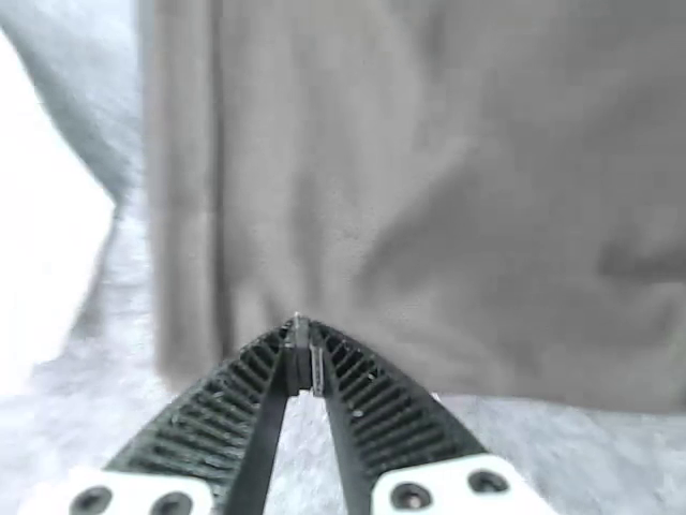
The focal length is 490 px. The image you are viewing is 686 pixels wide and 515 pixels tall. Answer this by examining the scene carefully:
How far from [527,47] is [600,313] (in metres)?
0.084

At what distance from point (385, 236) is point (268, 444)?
73 mm

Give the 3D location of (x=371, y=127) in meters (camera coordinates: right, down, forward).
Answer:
(0.011, -0.036, 0.141)

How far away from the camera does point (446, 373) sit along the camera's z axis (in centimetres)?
16.1

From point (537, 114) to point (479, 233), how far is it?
0.122 feet

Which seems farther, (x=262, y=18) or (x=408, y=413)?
(x=262, y=18)

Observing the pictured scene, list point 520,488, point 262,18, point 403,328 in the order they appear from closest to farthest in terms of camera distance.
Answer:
1. point 520,488
2. point 262,18
3. point 403,328

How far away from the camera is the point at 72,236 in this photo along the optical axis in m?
0.153

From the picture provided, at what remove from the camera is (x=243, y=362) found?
110 mm

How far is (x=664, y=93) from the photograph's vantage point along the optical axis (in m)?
0.136

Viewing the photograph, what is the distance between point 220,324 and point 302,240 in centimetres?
3.9

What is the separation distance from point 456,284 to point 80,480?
0.113m

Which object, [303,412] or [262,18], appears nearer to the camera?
[262,18]

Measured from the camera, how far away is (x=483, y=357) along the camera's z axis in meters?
0.159

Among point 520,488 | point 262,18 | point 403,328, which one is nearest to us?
point 520,488

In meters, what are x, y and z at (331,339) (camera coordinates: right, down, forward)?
(0.000, 0.021, 0.117)

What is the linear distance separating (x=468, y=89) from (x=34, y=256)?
14.2 centimetres

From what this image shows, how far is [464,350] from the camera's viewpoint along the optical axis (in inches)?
6.25

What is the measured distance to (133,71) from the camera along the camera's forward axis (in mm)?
139

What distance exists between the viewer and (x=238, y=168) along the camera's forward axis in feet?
0.478

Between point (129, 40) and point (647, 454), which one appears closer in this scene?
point (129, 40)

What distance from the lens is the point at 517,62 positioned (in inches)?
5.31

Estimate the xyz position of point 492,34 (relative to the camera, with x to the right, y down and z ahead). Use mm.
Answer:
(44, -59, 133)
